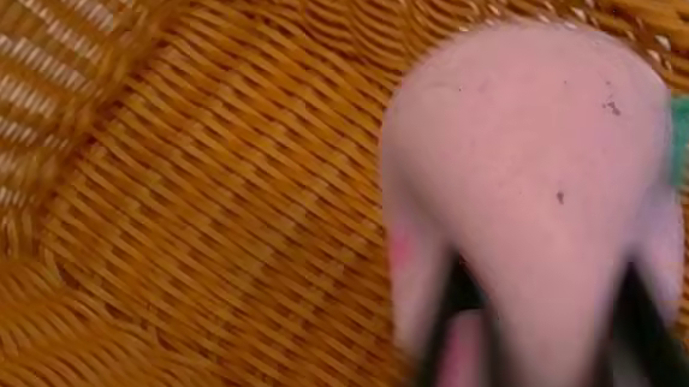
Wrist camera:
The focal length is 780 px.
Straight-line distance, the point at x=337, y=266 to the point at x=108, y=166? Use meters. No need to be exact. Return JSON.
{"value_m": 0.09}

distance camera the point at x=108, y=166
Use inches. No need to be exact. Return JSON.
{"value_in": 12}

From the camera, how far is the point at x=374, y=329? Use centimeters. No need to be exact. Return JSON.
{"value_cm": 28}

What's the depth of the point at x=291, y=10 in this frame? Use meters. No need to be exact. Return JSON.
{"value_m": 0.31}

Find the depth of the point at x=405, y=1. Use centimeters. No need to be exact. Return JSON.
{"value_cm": 27}

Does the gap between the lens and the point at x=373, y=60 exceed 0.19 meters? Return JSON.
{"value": true}

